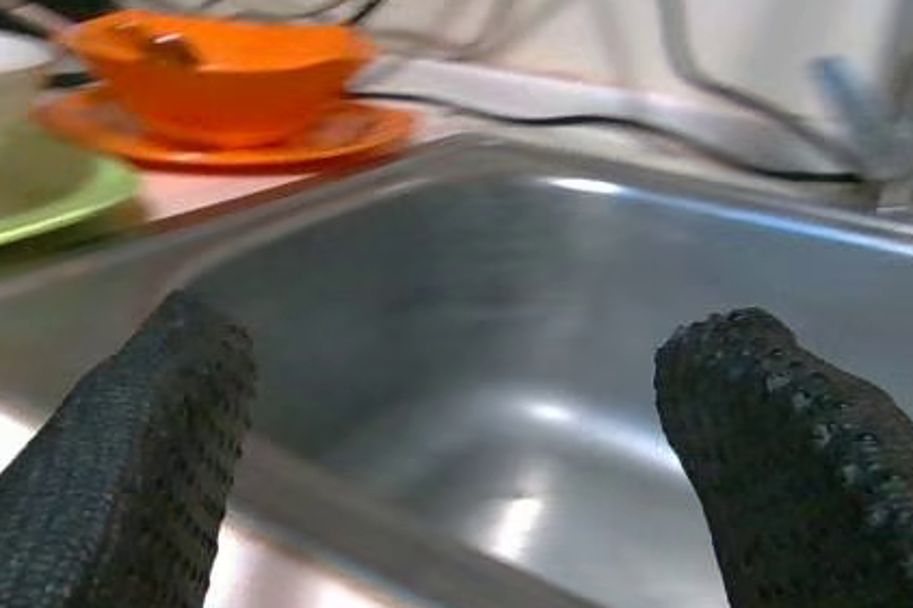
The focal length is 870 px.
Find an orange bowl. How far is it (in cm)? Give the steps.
Position in the image: (258, 85)
Opposite edges: (93, 73), (339, 91)
Apparent size = sqrt((339 - 93)^2 + (91 - 73)^2) = 247 px
Real size: about 13.1 cm
Depth = focal length * real size / apparent size = 870 * 13.1 / 247 = 46.1 cm
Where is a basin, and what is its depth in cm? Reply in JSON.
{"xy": [459, 308], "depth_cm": 52.6}
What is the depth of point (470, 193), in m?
0.51
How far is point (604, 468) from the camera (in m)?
0.53
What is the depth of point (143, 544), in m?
0.07
